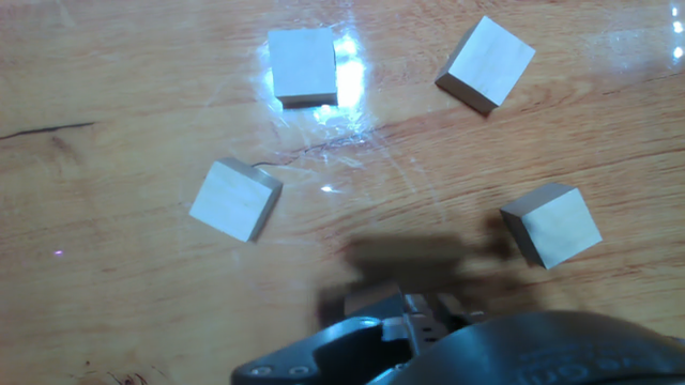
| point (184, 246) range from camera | 17 inches |
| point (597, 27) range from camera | 16 inches |
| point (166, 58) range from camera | 16 inches |
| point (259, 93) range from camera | 16 inches |
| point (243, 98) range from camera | 16 inches |
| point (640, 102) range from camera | 17 inches |
